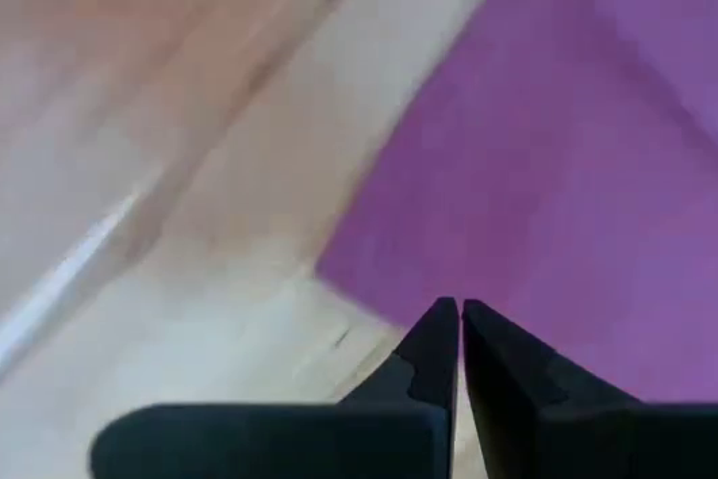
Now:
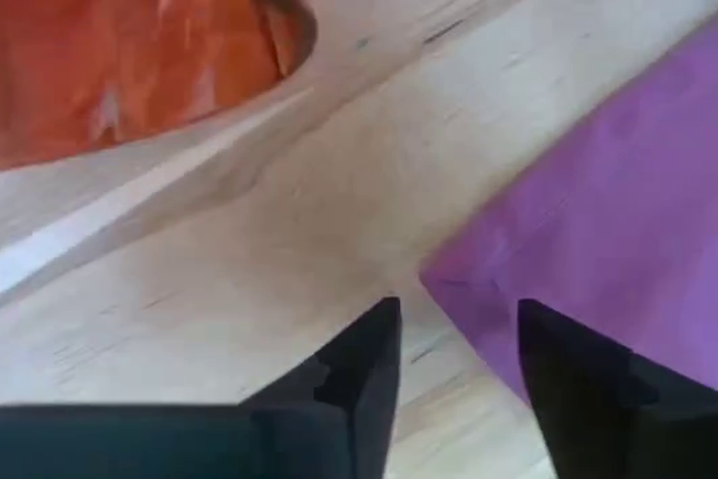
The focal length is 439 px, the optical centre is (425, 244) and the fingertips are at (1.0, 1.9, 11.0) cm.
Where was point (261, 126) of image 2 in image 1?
[147, 191]
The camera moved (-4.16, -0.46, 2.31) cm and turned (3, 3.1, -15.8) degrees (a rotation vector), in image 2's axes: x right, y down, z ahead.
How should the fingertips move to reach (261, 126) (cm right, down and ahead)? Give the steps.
Same point in image 1: (147, 191)
Lens distortion: small
Corrected for the turn = (147, 191) rotated by (-3, -3.1, 15.8) degrees = (139, 134)
Disparity in x = 139 - 261 = -122 px
Pixels from centre = 139 - 425 = -286 px
Depth = (focal length × move right - pixels from centre × move ahead) / disparity = (439 × (-4.16) - (-286) × 2.31) / (-122) = (-1826.24 - (-660.66)) / (-122) = -1165.58 / (-122) = 9.6 cm
Right of the camera = (x - centre x) × depth / focal length = (261 - 425) × 9.6 / 439 = -3.6 cm
Down from the camera = (y - centre y) × depth / focal length = (126 - 244) × 9.6 / 439 = -2.6 cm
From the fingertips = (right, down, depth) - fingertips = (-3.6, -2.6, 9.6) - (1.0, 1.9, 11.0) = (-4.6, -4.5, -1.4) cm
Would closing now pinch that exact spot? no
